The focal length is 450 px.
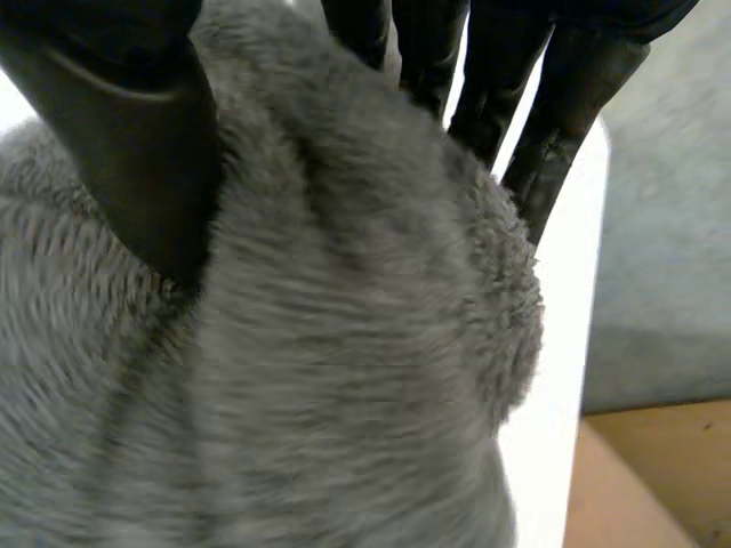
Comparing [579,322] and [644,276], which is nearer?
[579,322]

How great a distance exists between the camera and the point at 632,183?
616 mm

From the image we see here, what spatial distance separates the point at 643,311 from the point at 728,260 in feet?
0.469

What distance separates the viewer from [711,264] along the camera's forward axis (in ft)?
2.033

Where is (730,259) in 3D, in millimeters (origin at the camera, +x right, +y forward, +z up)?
(499, 603, 14)

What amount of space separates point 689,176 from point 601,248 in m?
0.154

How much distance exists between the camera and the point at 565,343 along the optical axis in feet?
1.082

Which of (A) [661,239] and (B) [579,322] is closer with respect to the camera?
(B) [579,322]

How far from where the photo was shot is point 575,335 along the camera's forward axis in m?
0.342

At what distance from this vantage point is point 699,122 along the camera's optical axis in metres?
0.531

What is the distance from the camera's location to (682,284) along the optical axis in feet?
2.162

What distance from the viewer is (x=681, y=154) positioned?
56.1 centimetres

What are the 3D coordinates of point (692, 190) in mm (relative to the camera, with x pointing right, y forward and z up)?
(430, 578, 104)

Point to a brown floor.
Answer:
(651, 481)

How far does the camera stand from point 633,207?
0.634 m

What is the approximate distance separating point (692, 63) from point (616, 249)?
0.883 feet

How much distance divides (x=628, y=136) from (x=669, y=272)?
220mm

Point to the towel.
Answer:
[332,378]
